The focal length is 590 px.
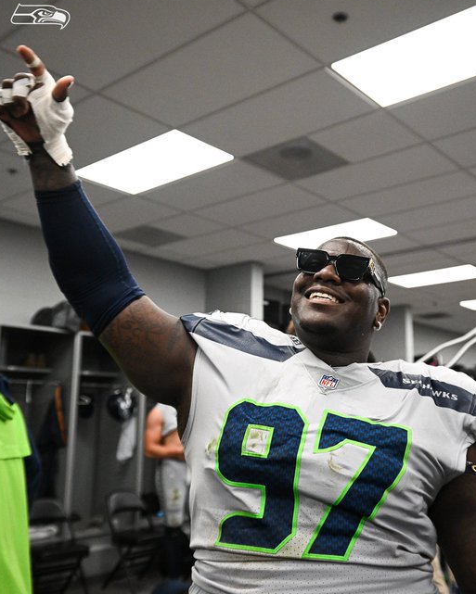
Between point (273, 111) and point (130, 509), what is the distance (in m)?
3.35

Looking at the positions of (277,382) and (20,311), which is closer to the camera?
(277,382)

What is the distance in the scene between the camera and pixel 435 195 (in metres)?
4.39

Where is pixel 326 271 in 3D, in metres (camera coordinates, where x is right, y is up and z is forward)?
(0.18, 0.05, 1.18)

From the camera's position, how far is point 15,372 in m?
5.03

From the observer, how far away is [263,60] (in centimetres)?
270

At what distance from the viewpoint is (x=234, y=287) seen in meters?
6.47

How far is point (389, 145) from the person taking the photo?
355 centimetres

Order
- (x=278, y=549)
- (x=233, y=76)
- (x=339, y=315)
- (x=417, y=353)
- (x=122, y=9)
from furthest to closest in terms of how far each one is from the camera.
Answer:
(x=417, y=353) > (x=233, y=76) > (x=122, y=9) > (x=339, y=315) > (x=278, y=549)

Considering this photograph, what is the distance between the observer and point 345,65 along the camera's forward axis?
2.76m

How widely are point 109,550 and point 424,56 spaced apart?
14.6 ft

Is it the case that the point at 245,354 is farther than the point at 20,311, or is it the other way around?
the point at 20,311

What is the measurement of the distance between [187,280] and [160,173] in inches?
104

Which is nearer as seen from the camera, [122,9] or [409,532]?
[409,532]

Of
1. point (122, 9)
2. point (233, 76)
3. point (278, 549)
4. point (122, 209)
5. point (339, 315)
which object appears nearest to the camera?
point (278, 549)

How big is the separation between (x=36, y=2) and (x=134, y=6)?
1.27 ft

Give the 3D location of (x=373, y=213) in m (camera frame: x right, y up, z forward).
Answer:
(1.11, 0.68, 4.79)

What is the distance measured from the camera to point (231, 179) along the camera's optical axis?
4.14 meters

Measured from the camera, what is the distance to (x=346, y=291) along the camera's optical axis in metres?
1.17

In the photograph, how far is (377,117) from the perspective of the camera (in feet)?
10.6

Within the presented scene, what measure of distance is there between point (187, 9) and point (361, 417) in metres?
1.96

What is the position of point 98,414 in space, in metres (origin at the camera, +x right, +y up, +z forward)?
(-1.31, -1.11, 5.53)

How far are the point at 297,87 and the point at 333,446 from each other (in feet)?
7.74
